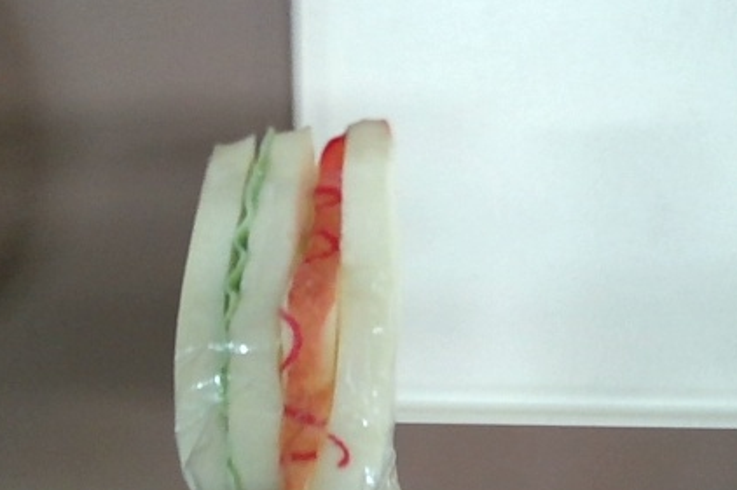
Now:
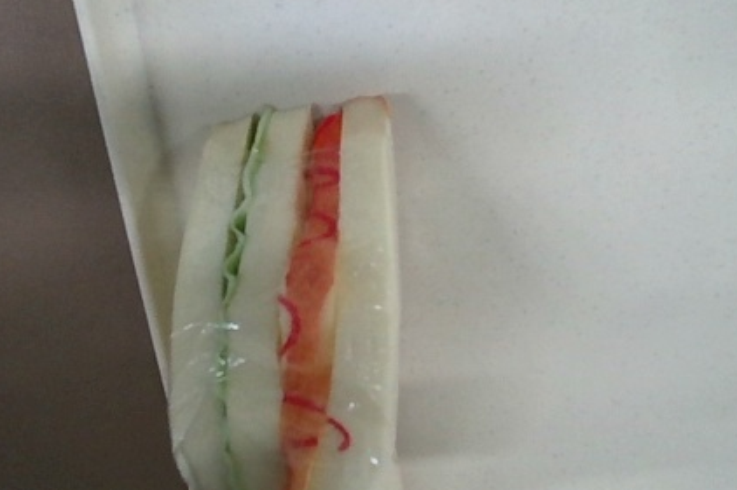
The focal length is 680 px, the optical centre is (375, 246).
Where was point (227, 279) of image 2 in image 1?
moved
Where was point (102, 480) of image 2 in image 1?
hidden
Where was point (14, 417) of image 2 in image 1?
hidden
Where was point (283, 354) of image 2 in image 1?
moved
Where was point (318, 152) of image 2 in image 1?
moved
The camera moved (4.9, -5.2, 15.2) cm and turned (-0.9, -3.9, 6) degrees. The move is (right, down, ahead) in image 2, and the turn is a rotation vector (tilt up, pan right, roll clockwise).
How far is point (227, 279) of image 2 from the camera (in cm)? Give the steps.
Match in image 1: it moved, so can't triangulate
Estimated depth ≈ 15.3 cm
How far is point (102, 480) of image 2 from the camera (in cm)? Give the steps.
Match in image 1: hidden, so can't triangulate
Estimated depth ≈ 23.0 cm
